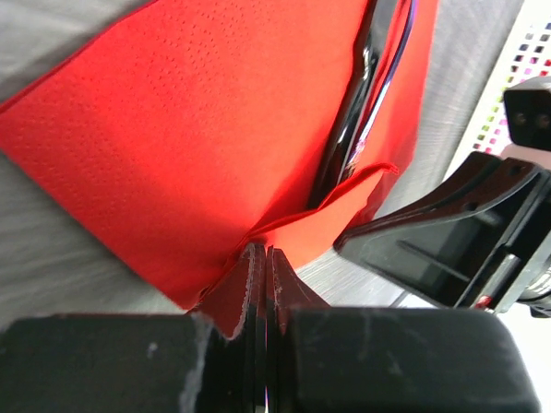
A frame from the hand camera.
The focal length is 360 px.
Operator: Estimate depth: point column 496, row 123.
Robot: 38.9 centimetres
Operator: How far is point column 452, row 180 from me, looking through this camera?
Robot: 24.3 centimetres
Operator: i need the depth for point column 322, row 177
Robot: 16.7 centimetres
Operator: I want to know how far point column 41, row 223 is from the camera.
Robot: 7.8 centimetres
Operator: How far is point column 245, row 394 from me, looking through this camera?
Robot: 6.2 centimetres
Operator: Point column 460, row 76 or point column 403, row 245: which one is farther away from the camera?
Robot: Point column 460, row 76
